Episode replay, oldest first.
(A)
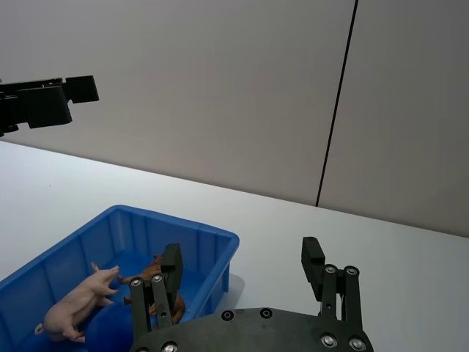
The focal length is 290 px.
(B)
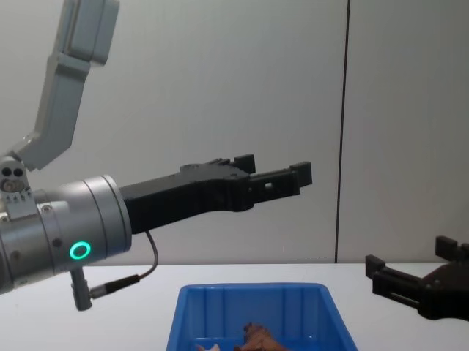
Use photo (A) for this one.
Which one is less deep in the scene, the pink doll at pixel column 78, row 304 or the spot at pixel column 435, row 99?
The pink doll at pixel column 78, row 304

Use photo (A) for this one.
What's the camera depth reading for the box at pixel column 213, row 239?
0.343 m

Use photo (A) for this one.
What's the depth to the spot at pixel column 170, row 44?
0.515 m

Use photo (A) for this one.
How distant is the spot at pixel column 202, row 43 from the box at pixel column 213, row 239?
0.344 m

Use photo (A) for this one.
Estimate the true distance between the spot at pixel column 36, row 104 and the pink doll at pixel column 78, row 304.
0.199 m

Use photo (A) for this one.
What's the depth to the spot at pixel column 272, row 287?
0.362 m

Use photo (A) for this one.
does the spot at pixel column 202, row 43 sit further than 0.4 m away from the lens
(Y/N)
Y

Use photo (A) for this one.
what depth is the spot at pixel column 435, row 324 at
0.321 m

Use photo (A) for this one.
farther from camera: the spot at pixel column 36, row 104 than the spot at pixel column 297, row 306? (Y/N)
N

